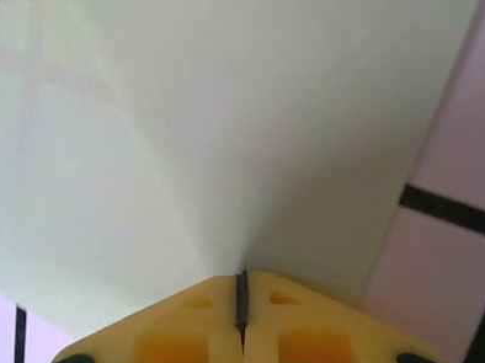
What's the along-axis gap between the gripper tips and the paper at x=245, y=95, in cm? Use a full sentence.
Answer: To be level with the paper at x=245, y=95, the gripper must still advance 1.2 centimeters.
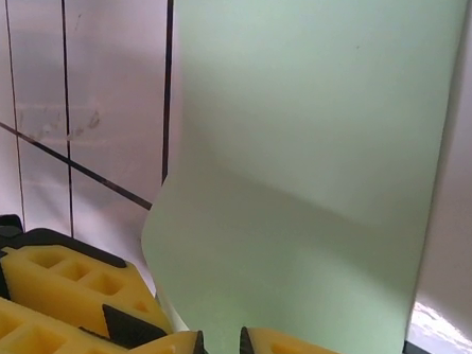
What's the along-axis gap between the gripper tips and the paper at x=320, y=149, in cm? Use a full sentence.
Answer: To be level with the paper at x=320, y=149, the gripper must still advance 4.2 centimeters.
